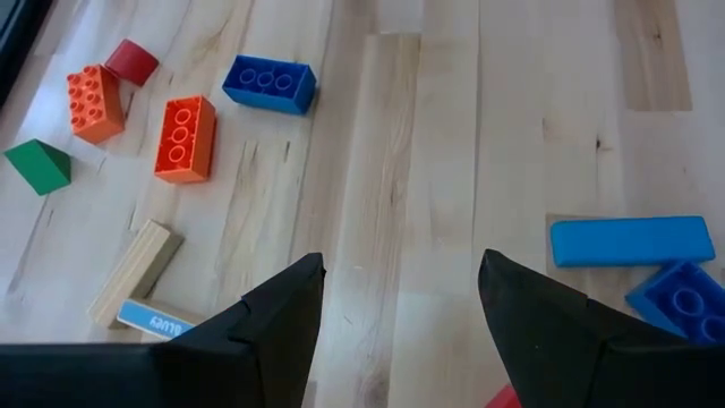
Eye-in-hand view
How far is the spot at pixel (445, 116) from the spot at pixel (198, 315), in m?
0.221 m

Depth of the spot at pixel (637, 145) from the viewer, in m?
0.231 m

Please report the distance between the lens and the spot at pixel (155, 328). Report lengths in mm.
225 mm

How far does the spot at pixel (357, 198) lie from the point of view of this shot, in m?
0.255 m

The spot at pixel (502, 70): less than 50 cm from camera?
Yes

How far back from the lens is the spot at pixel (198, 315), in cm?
24.9 cm

